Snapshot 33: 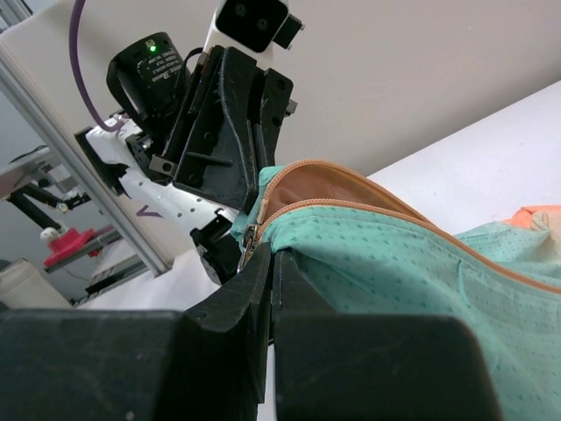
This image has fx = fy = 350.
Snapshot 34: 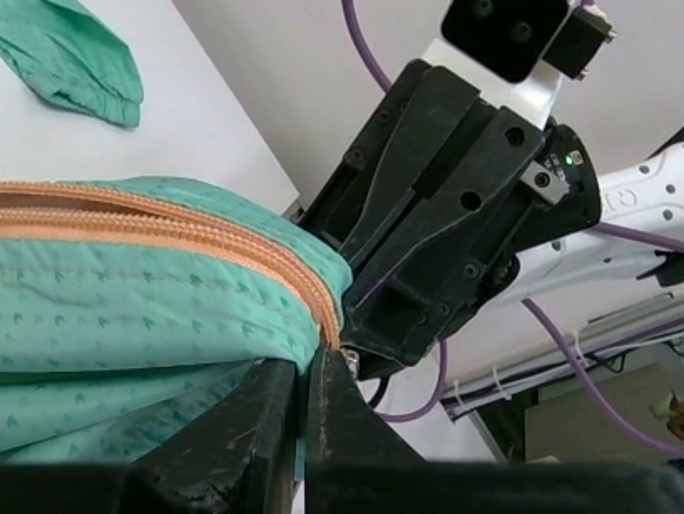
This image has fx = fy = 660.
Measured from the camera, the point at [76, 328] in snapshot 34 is 4.9 inches away.
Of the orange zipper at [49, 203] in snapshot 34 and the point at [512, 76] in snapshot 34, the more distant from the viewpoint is the point at [512, 76] in snapshot 34.
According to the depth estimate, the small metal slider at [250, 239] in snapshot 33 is 6.2 inches from the camera.
